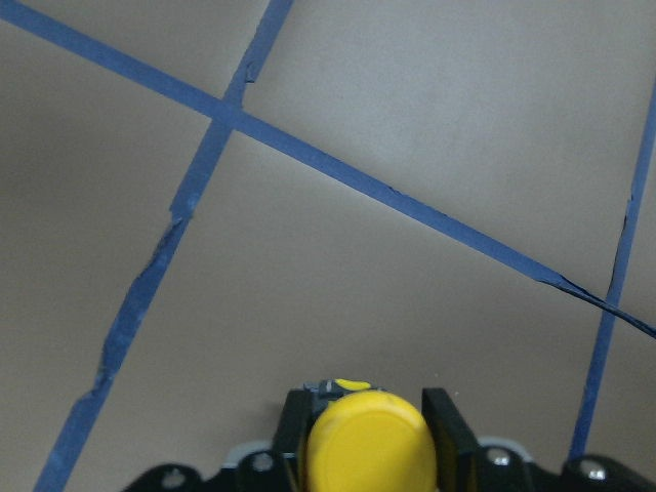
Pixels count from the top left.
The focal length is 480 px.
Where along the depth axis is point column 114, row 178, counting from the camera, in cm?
20.2 centimetres

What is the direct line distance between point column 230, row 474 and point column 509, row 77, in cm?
25.6 centimetres

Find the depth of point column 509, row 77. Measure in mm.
276 millimetres

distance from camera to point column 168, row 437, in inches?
7.8 inches

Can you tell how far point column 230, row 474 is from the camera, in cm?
11.5 centimetres

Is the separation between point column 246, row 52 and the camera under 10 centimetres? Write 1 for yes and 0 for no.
0

